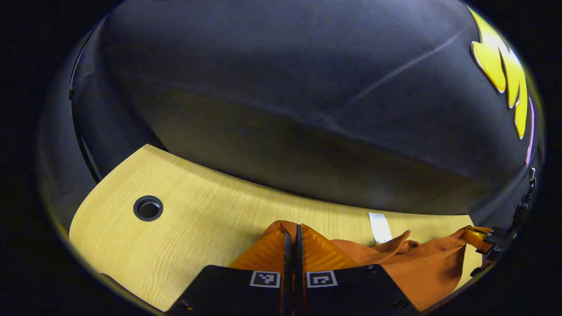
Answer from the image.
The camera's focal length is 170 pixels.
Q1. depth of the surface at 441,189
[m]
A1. Estimated at 0.203 m.

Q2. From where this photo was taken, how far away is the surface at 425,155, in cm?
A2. Looks like 15.5 cm.

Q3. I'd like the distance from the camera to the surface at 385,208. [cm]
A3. Depth: 30.2 cm.

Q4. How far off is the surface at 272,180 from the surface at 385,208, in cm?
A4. About 25.4 cm apart.

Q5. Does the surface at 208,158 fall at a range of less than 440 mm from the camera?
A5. Yes

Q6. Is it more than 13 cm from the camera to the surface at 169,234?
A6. Yes

